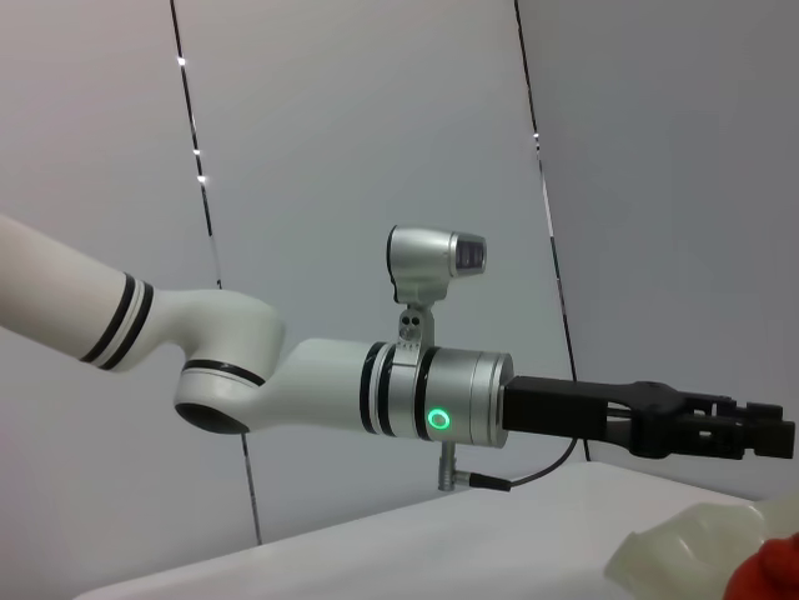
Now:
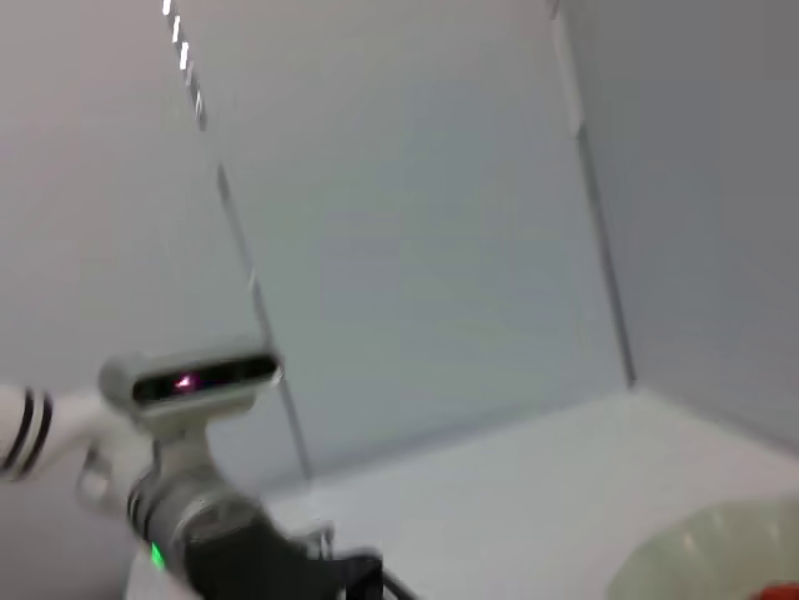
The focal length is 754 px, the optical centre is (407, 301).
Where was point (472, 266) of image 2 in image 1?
[442, 325]
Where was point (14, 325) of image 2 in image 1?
out of view
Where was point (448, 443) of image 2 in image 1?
[410, 501]
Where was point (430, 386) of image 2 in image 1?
[394, 442]
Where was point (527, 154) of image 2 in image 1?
[497, 225]
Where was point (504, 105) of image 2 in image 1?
[478, 179]
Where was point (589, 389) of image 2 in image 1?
[549, 457]
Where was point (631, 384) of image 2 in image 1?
[588, 455]
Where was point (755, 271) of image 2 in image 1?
[715, 317]
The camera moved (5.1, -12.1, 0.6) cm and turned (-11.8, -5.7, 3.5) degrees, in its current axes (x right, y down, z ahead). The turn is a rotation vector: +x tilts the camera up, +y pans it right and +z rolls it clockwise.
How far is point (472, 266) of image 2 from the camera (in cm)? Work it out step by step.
Same point in image 1: (442, 325)
Lens distortion: small
Corrected for the turn = (442, 325) rotated by (11.8, 5.7, -3.5) degrees = (516, 163)
Shift in y = 163 − 266 = -103 px
Pixels from centre = 163 − 301 = -138 px
Depth = (focal length × move down − pixels from centre × move ahead) ÷ shift = (754 × (-12.1) − (-138) × 0.6) ÷ (-103) = (-9123.4 − (-82.8)) ÷ (-103) = -9040.6 ÷ (-103) = 87.8 cm
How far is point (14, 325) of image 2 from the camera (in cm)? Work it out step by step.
Same point in image 1: out of view, so can't triangulate
Depth ≈ 78.2 cm
